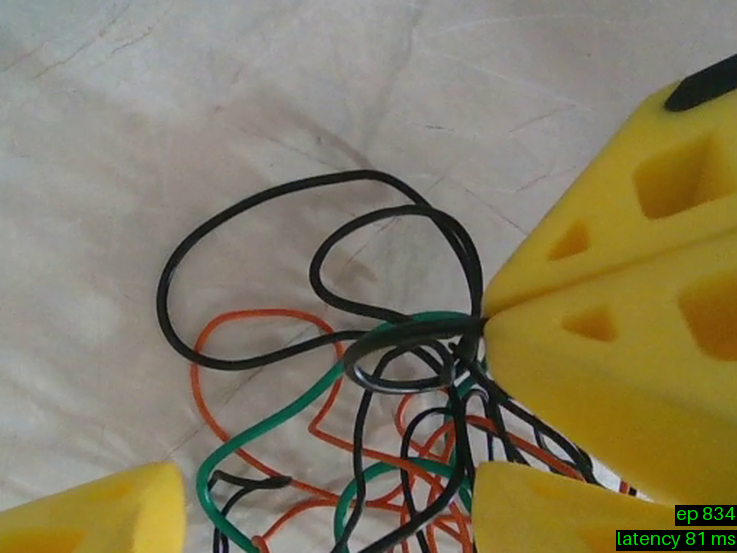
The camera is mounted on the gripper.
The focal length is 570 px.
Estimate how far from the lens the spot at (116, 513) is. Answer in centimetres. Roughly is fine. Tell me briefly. Roughly 7 cm.
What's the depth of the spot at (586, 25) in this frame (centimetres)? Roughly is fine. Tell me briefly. Roughly 17 cm.
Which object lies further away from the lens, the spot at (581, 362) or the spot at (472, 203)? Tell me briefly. Farther: the spot at (472, 203)
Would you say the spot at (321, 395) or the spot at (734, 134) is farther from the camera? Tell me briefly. Looks like the spot at (321, 395).
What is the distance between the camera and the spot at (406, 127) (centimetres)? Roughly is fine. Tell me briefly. Its depth is about 16 cm.
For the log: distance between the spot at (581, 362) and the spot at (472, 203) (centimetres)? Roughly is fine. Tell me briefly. My estimate is 11 cm.
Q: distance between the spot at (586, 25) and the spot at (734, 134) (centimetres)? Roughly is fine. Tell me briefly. Around 12 cm, point to point.
